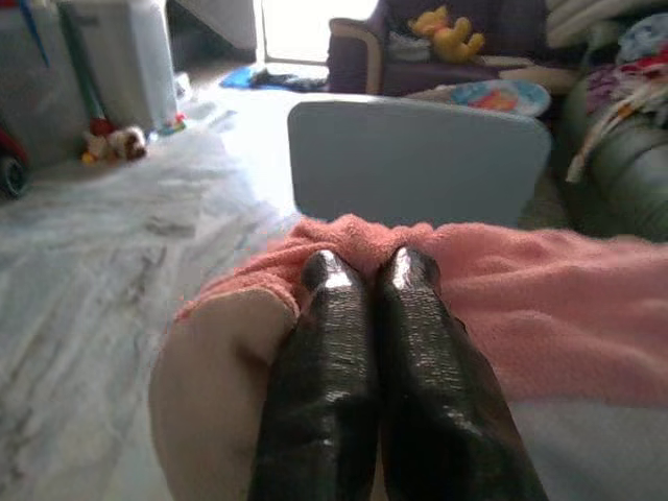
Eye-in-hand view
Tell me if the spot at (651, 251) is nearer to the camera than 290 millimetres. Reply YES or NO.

YES

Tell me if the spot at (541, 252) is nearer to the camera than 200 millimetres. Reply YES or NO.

YES

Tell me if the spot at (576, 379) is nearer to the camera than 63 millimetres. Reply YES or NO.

NO

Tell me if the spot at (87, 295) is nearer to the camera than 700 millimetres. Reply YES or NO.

NO

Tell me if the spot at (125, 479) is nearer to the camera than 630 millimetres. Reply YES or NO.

NO

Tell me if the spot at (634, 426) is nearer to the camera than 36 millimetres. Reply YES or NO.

NO

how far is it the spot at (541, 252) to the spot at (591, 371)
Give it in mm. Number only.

40

